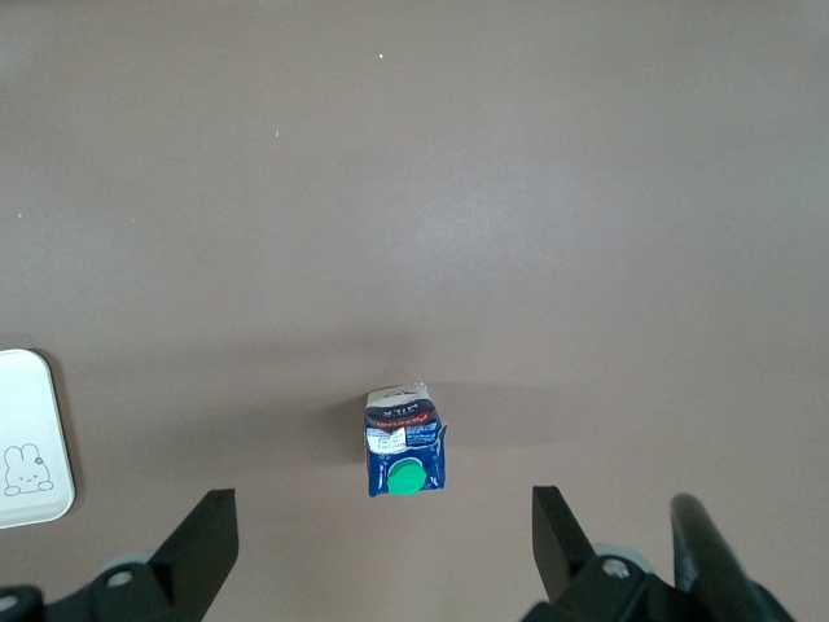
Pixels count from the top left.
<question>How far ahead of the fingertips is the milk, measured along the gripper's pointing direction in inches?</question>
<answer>10.4 inches</answer>
